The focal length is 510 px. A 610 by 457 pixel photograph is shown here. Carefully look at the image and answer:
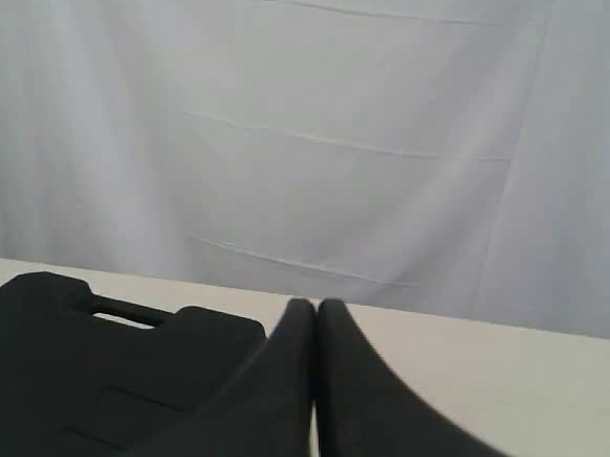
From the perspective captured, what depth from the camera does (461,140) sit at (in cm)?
102.7

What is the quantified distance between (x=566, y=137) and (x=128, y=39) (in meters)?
0.84

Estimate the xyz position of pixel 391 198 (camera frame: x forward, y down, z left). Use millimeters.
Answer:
(1112, -65, -186)

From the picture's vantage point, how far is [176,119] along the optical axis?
3.464 ft

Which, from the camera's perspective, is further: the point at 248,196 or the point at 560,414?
the point at 248,196

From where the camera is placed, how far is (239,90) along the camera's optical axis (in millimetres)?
1051

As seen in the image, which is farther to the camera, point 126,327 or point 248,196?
point 248,196

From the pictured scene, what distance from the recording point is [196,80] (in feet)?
3.40

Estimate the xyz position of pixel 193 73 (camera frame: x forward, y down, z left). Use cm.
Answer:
(103.0, -31.4, 22.5)

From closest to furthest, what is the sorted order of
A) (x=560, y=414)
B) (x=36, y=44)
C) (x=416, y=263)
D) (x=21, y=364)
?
(x=21, y=364)
(x=560, y=414)
(x=36, y=44)
(x=416, y=263)

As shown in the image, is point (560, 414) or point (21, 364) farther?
point (560, 414)

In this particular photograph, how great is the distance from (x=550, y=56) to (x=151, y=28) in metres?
0.74

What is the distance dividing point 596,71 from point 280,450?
1020mm

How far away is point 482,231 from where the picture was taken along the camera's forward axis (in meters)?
1.07

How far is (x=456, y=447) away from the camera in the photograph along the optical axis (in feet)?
0.21

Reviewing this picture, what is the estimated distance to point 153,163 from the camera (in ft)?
3.56

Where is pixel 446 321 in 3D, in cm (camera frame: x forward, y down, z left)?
(69.2, 12.4, -18.7)

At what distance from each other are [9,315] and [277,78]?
2.388 feet

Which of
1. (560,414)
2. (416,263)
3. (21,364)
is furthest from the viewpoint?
(416,263)

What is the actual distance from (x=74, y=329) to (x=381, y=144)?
0.77 metres

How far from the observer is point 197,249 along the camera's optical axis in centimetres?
116.7

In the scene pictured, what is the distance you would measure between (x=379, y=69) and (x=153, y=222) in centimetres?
57.4

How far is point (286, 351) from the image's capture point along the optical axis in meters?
0.09
